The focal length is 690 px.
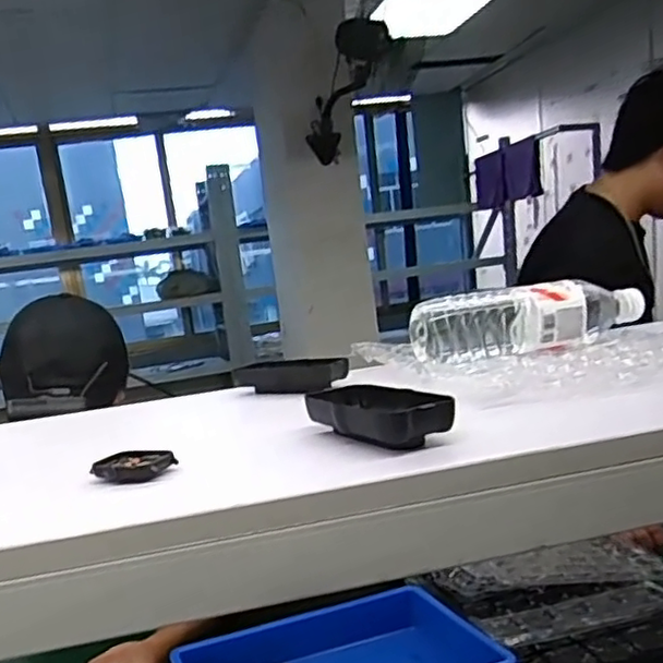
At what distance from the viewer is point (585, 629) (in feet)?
2.828

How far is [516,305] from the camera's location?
68.3 cm

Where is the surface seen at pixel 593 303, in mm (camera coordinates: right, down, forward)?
(243, -20, 684)

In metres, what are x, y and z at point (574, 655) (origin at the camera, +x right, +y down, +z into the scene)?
(0.293, 0.396, 0.821)

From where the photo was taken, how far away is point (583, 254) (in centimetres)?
136.0

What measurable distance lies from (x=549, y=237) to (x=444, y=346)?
78.9 cm

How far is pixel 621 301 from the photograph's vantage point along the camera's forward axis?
71.6 cm

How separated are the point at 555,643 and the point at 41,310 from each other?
0.828 meters

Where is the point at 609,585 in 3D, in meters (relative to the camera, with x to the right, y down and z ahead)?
(0.366, 0.340, 0.917)

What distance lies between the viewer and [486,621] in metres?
0.887

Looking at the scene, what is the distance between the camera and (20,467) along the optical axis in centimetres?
44.3

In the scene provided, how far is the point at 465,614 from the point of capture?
0.899 m

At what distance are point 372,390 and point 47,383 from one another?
0.583m

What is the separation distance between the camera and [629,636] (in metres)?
0.846

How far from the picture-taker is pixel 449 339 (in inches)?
27.27
